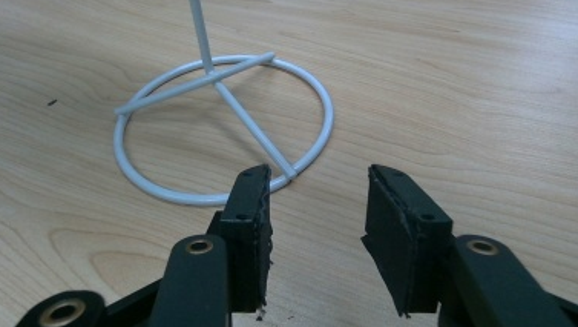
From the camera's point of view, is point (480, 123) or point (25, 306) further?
point (480, 123)

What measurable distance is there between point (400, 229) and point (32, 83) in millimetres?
287

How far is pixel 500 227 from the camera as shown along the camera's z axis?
154 mm

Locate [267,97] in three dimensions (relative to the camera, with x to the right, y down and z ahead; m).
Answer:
(-0.014, -0.045, 0.227)

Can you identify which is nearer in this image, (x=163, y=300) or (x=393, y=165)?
(x=163, y=300)

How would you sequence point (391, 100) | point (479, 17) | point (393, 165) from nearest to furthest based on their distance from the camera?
point (393, 165) < point (391, 100) < point (479, 17)

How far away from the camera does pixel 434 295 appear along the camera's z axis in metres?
0.07

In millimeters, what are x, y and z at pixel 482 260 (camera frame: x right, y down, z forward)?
(37, 19, 64)

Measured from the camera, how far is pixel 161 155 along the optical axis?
19.5 centimetres

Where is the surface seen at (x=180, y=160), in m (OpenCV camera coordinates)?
(-0.062, -0.002, 0.192)

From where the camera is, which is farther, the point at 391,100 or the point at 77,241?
the point at 391,100

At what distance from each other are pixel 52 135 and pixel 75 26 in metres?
0.15

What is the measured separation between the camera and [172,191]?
0.566 ft

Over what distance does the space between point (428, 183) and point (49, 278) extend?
0.19m

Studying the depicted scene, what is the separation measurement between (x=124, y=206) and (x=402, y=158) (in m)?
0.15

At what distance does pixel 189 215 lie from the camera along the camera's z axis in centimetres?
16.6

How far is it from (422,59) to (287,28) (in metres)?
0.12

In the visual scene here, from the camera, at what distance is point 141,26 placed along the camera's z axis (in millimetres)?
304

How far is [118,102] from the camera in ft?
0.76

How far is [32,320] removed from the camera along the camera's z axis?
0.173ft

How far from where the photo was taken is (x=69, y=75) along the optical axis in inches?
10.03

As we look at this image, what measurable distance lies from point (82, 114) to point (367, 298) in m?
0.21

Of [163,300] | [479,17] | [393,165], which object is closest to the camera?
[163,300]
